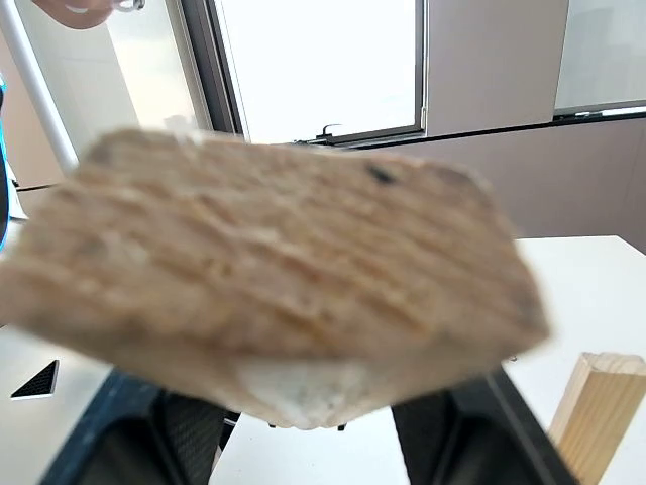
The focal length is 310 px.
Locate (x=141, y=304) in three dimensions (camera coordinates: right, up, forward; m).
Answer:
(-0.024, -0.006, 0.044)

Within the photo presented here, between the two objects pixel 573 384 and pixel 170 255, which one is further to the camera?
pixel 573 384

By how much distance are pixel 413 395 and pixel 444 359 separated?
0.02 metres

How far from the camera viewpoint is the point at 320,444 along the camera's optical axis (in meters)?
0.41

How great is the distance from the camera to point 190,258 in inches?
1.86

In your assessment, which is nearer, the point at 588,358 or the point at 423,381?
the point at 423,381

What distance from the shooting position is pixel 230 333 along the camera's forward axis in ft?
0.14

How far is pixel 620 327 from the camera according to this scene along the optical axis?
0.51 m

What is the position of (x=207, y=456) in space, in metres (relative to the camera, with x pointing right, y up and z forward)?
(-0.027, -0.049, 0.077)

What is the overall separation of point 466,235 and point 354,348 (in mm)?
28

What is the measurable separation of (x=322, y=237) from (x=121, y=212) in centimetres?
3.2

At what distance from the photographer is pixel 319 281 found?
4.8 cm

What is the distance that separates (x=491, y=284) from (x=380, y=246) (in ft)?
0.06

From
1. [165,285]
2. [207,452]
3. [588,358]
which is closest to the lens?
[165,285]

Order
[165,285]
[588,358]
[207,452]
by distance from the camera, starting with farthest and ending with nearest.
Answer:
[588,358] → [207,452] → [165,285]

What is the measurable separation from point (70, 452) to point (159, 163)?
0.05 metres

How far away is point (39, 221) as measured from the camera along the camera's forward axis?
47mm

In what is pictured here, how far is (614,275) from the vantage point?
2.068 feet

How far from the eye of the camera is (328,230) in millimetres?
51

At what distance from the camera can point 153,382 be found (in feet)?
0.18

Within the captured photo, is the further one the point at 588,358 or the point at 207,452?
the point at 588,358

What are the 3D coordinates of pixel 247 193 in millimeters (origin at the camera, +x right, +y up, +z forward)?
(-11, 11, 52)

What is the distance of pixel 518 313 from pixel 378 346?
0.02 metres
